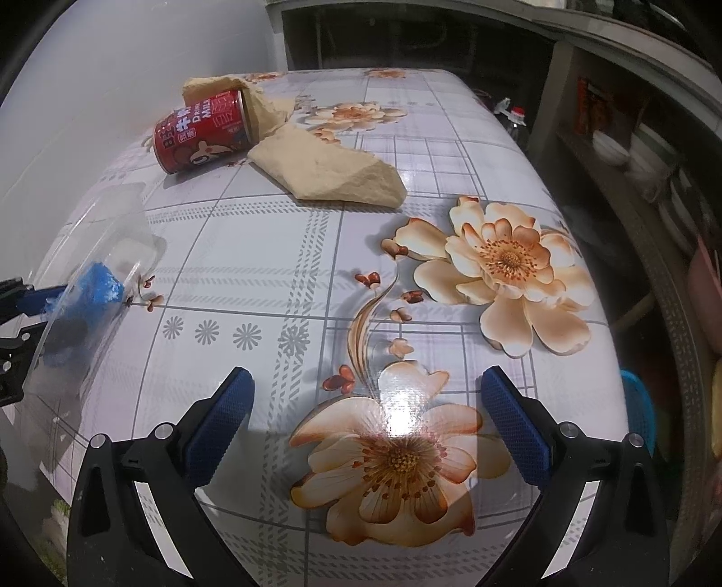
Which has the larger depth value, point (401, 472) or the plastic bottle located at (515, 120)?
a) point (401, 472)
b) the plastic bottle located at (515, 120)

b

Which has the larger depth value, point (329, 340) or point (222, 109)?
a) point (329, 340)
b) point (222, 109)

b

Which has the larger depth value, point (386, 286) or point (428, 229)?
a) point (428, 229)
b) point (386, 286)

a

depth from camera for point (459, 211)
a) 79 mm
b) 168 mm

b

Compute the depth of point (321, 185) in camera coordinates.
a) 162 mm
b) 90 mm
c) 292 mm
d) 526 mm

a

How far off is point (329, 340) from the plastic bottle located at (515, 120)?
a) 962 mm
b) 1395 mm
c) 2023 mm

a

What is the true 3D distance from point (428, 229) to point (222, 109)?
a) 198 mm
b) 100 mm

a

